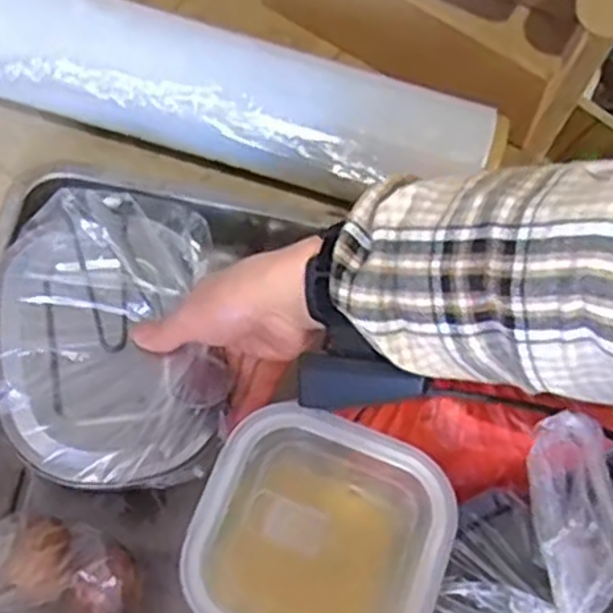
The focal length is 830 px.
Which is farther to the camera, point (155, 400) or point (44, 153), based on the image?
point (44, 153)

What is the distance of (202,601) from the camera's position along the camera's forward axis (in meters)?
0.409

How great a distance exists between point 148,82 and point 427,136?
0.652ft

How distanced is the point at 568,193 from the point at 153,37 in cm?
36.1

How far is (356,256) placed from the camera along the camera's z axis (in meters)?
0.399

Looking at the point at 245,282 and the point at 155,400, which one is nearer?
the point at 245,282

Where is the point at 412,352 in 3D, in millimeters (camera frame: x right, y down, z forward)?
(51, 23, 403)

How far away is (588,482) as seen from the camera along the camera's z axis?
425 mm

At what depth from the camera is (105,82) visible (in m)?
0.599

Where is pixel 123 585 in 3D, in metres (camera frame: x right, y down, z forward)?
(-0.105, 0.160, 0.455)

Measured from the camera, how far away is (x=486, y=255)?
356 mm

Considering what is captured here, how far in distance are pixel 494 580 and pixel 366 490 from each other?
0.289ft

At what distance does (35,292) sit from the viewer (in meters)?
0.514

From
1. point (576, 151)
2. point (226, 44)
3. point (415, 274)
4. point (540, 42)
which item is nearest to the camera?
point (415, 274)

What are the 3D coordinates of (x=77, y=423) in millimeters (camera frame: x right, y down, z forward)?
(-138, 70, 485)

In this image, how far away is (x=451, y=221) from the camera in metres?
0.374

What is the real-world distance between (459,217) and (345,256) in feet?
0.185

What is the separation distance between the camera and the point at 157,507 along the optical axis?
52.2 cm

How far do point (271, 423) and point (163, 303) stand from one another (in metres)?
0.128

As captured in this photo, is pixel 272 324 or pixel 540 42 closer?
pixel 272 324

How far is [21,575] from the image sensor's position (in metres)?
0.445

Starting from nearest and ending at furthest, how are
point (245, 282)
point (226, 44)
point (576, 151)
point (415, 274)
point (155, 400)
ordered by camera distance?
point (415, 274) < point (245, 282) < point (155, 400) < point (226, 44) < point (576, 151)

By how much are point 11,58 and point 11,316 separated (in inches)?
7.72
